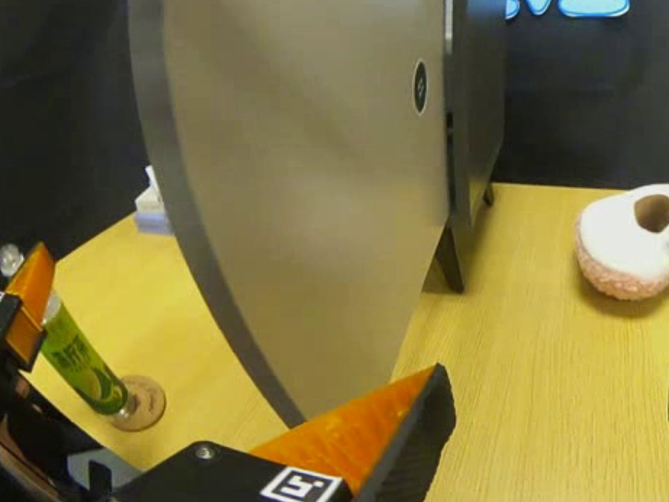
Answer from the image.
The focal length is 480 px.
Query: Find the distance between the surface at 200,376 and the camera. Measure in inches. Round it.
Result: The surface at 200,376 sits about 20 inches away.
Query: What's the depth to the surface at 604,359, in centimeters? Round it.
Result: Around 41 centimeters.
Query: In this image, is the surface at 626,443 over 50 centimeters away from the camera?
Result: no
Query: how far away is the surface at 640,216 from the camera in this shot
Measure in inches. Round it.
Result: 17 inches or so.
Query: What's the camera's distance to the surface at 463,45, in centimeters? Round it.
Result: About 37 centimeters.
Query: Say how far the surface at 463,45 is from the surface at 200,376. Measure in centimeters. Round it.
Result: Close to 49 centimeters.
